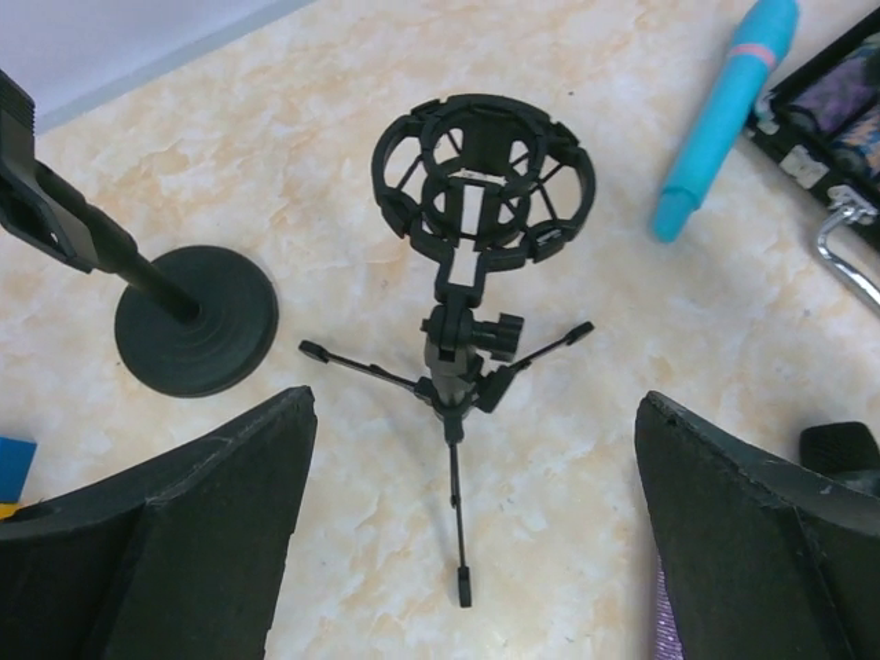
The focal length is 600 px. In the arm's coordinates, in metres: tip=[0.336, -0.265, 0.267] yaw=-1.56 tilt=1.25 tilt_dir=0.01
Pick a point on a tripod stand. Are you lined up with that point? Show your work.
Tripod stand: pixel (462, 371)
Spot straight below the gripper: (467, 503)
Error right in the picture ≈ -0.003 m
Error up in the picture ≈ 0.036 m
Picture right, in the arm's axes = (cos(yaw), sin(yaw)) = (cos(-1.56), sin(-1.56)) = (0.011, -1.000)
Picture up, in the arm's axes = (-sin(yaw), cos(yaw)) = (1.000, 0.011)
Move = error right * picture right + error up * picture up = -0.003 * (0.011, -1.000) + 0.036 * (1.000, 0.011) = (0.036, 0.003) m
Goal = tip + move = (0.336, -0.265) + (0.036, 0.003) = (0.372, -0.262) m
Distance to move = sqrt(0.036^2 + 0.003^2) = 0.036 m
Lined up (within 0.02 m)? 0.036 >= 0.02, so no
